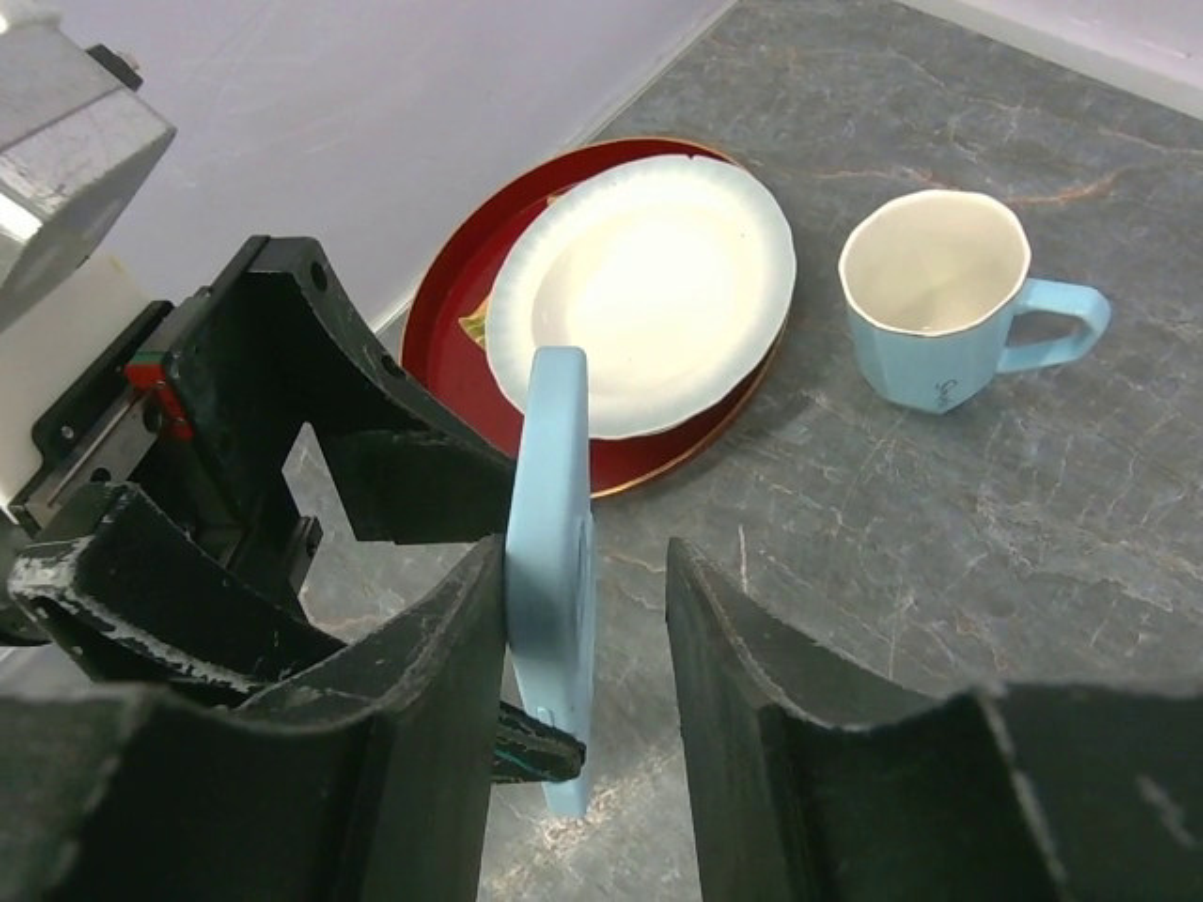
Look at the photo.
### Quick check: width of the white plate?
around 20.4 centimeters

### which is deeper the white plate or the red tray
the red tray

### Checking: how far is the light blue mug at <933, 271> from the red tray at <444, 357>?
around 36.2 centimeters

